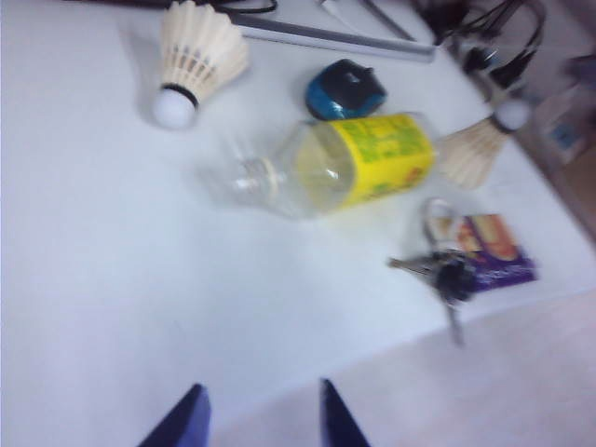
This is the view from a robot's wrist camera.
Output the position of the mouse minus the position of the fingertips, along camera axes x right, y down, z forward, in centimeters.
(4.4, -15.1, 26.1)
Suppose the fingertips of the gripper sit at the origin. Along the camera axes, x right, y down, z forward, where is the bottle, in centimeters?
(2.6, -7.6, 17.8)
